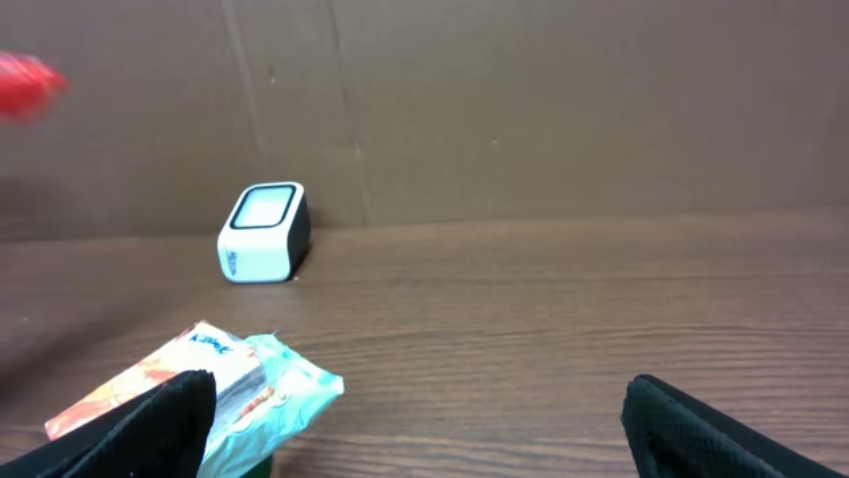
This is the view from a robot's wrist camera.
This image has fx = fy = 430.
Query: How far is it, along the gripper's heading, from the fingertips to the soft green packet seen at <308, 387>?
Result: 8.5 centimetres.
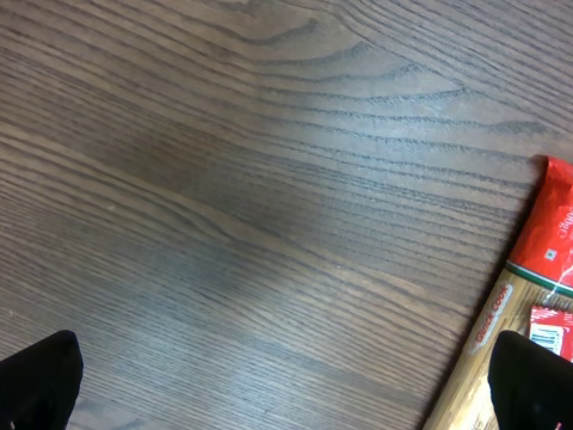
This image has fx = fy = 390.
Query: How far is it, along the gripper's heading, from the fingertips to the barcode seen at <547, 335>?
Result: 9.2 centimetres.
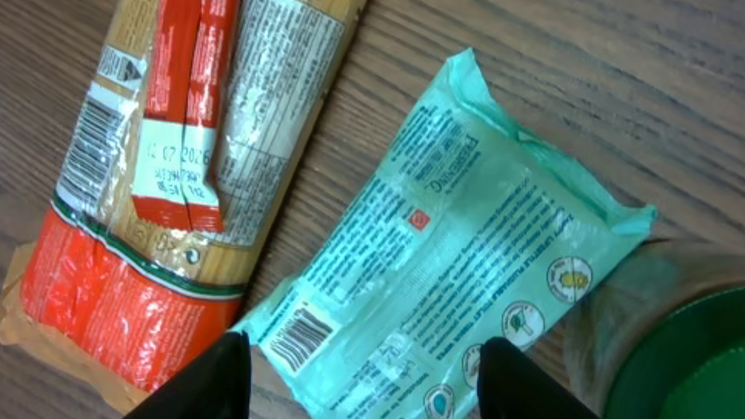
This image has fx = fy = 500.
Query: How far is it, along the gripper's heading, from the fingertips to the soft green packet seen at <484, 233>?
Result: 5.5 centimetres.
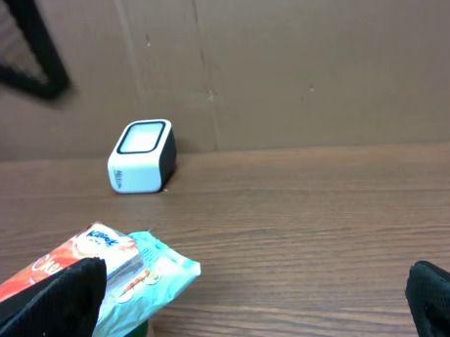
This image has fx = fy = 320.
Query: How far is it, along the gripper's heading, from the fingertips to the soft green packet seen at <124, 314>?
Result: 5.9 centimetres.
